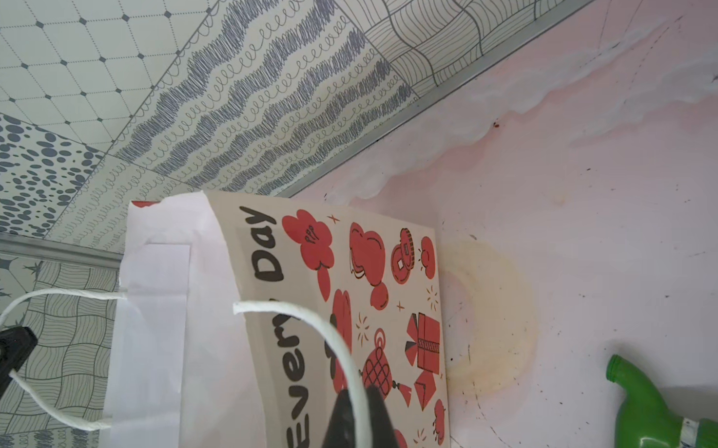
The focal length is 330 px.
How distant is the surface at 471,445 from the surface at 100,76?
Approx. 22.4 inches.
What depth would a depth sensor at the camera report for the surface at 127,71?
Approx. 15.4 inches.
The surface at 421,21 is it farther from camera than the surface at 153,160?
No.
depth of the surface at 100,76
Approx. 15.5 inches.
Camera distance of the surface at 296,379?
Approx. 5.7 inches.
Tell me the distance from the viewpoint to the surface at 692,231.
Approx. 10.2 inches.
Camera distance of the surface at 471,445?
Approx. 12.6 inches.
